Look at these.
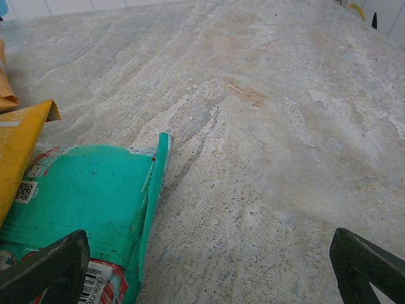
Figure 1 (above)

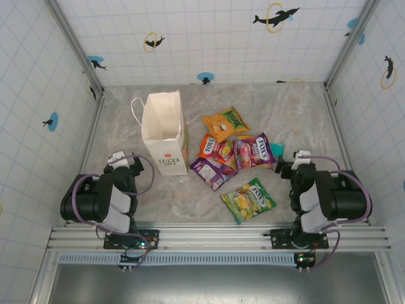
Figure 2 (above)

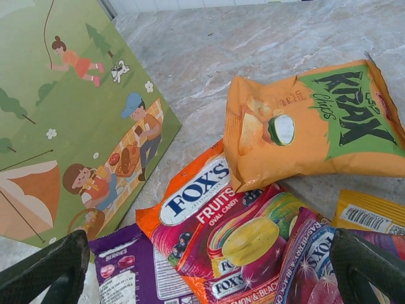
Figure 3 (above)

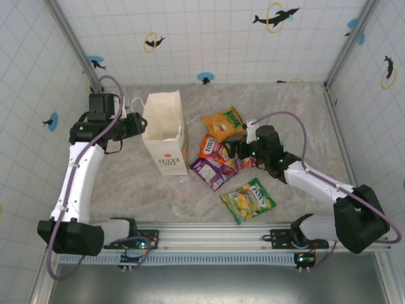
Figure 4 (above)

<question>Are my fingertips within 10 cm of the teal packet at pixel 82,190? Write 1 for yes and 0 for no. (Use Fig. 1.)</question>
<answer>1</answer>
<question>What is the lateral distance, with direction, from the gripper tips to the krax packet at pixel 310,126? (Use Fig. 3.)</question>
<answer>right 9.4 cm</answer>
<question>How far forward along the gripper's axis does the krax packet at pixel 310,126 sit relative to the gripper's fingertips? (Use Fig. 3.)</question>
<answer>approx. 14.7 cm</answer>
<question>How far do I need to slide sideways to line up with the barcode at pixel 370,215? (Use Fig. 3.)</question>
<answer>right 12.5 cm</answer>
